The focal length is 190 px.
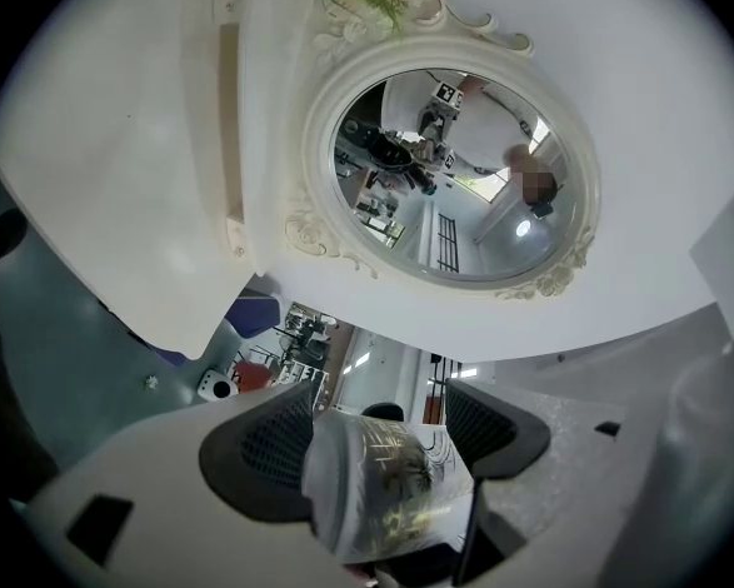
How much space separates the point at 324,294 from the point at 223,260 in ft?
1.431

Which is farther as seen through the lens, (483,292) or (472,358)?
(472,358)

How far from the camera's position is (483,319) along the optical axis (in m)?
0.599

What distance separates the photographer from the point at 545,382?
271.4cm

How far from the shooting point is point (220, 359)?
1824 mm

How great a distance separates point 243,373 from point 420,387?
8.187 ft

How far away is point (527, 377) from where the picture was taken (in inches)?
118.94

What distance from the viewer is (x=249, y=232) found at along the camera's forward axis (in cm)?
36.4

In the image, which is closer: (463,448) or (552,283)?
(463,448)

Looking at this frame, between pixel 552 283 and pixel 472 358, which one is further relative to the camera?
pixel 472 358

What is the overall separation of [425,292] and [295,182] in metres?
0.454

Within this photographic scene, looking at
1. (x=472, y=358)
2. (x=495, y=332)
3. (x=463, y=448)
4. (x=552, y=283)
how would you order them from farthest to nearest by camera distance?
(x=472, y=358)
(x=495, y=332)
(x=552, y=283)
(x=463, y=448)

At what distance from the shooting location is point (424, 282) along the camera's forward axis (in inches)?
20.09

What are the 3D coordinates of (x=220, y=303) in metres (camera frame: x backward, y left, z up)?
(-0.484, 0.428, -0.028)

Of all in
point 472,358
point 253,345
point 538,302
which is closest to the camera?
point 538,302

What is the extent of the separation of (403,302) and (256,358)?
3.835 m

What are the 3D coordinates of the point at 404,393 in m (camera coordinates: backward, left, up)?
(-2.385, -0.499, -1.366)

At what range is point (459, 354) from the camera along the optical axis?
1.051 metres

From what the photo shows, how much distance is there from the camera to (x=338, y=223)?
1.422ft

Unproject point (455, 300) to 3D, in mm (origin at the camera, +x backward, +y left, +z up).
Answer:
(-544, -272, -22)

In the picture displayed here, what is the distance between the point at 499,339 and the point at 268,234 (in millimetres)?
950

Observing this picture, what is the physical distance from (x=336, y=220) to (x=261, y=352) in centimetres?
400.9

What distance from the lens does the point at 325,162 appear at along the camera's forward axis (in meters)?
0.334
